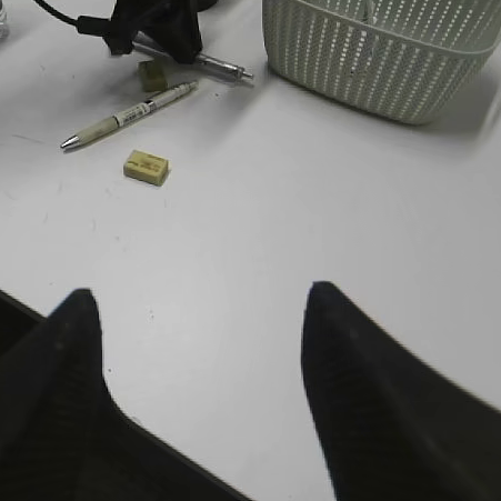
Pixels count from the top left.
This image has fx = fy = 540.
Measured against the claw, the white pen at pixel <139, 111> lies left.
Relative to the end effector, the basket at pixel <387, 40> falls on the right.
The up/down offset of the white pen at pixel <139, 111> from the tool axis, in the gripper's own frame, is 45 mm down.
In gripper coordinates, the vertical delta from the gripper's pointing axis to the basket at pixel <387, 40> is 18 mm up.
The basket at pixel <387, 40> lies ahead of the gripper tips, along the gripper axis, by 350 mm.
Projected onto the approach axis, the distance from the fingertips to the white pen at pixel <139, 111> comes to 382 mm.
